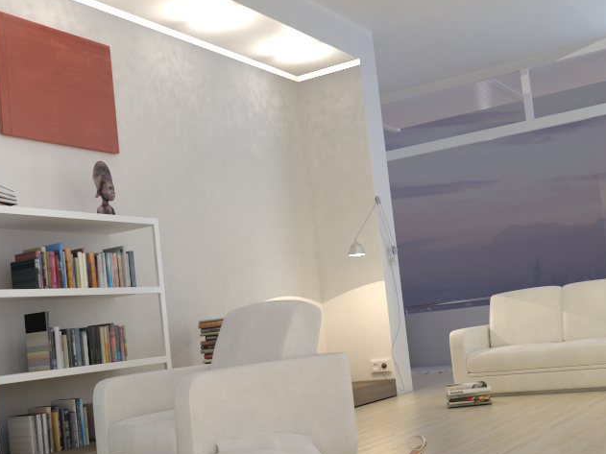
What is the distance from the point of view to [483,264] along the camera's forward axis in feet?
48.5

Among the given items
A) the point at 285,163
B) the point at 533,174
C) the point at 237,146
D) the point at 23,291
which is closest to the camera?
the point at 23,291

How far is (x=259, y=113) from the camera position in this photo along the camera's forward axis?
7.93 meters

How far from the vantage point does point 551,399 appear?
20.2ft

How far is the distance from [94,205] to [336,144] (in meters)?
3.04

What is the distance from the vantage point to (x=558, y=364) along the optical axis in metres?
6.53

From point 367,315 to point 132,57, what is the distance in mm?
3235

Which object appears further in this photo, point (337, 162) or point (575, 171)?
point (575, 171)

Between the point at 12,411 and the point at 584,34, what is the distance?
281 inches

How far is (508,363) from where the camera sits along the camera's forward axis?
6729mm

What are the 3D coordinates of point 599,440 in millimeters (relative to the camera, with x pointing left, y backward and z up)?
(-1474, -4147, -1058)

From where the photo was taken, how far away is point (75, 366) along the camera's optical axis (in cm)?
507

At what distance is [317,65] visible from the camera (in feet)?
27.4

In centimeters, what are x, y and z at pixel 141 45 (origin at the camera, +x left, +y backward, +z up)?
(124, -667, 139)

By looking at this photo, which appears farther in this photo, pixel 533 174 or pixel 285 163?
pixel 533 174

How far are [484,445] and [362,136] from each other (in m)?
4.34

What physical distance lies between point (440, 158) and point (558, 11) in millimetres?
6483

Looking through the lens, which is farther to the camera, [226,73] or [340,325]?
[340,325]

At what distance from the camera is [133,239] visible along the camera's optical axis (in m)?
6.24

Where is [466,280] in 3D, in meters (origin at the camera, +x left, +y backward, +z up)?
(-2.84, -14.72, -0.94)

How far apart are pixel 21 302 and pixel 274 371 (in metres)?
2.34

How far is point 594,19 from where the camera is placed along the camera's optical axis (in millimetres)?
8876

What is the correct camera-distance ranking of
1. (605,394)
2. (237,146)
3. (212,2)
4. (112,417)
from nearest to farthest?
(112,417) → (605,394) → (212,2) → (237,146)
